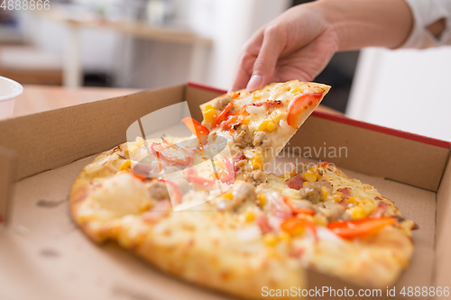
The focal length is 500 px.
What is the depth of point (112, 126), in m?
0.450
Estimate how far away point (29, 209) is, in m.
0.350
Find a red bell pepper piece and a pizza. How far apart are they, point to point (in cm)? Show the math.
Red bell pepper piece: at (360, 227), depth ≈ 34.1 cm
Pizza: at (241, 203), depth ≈ 35.7 cm
Difference in the image plane ≈ 8.3 cm
Depth difference = 35.7 − 34.1 = 1.6 cm
Total distance = √(difference in the image plane² + depth difference²) = √(8.3² + 1.6²) = 8.5 cm
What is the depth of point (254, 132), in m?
0.420
